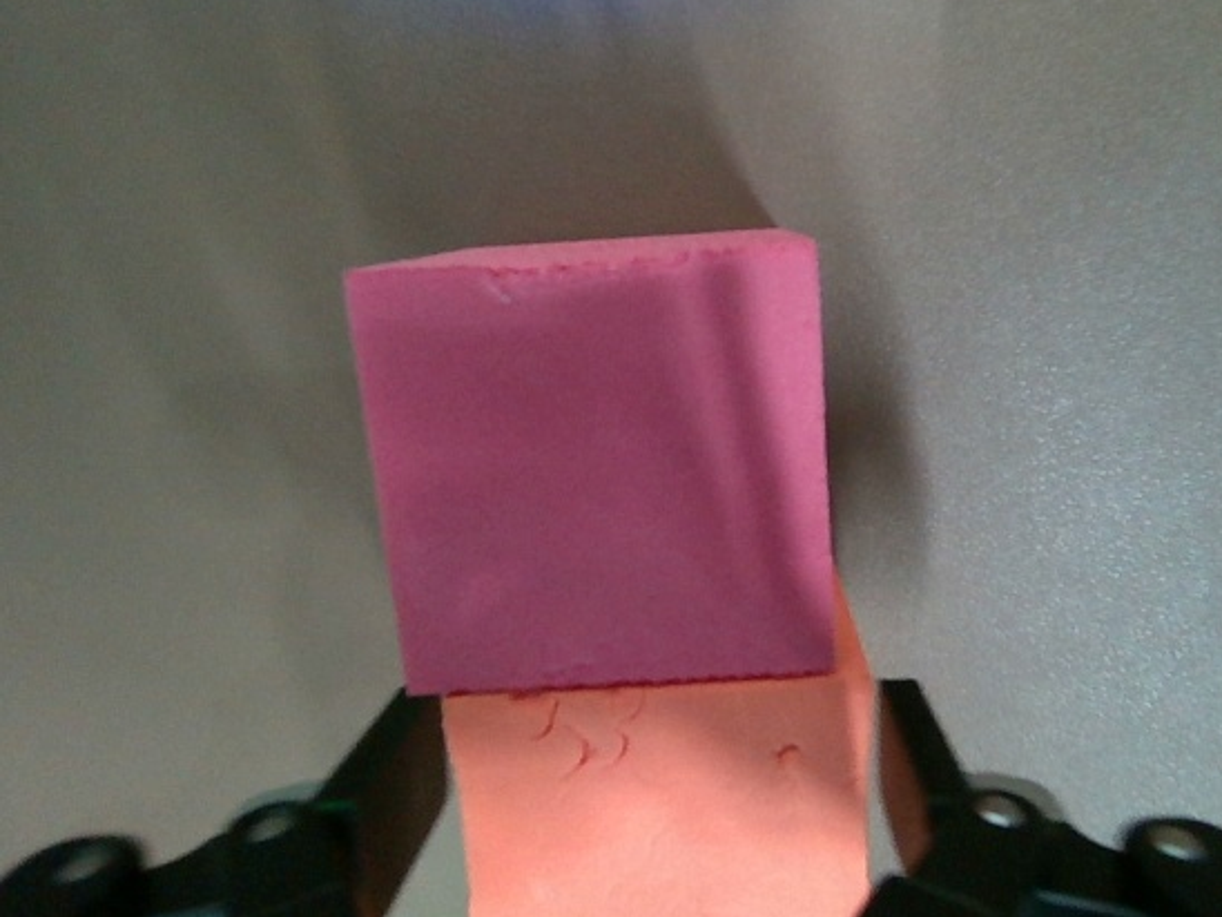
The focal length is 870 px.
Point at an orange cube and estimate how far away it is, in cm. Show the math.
Location: (658, 797)
Edges: (461, 808), (870, 753)
Apparent size = sqrt((870 - 461)^2 + (808 - 753)^2) = 413 px
Physical size: about 6.0 cm
Distance from the camera = focal length * physical size / apparent size = 870 * 6.0 / 413 = 12.6 cm
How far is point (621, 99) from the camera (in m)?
0.161
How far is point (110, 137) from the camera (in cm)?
17.3
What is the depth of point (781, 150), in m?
0.160
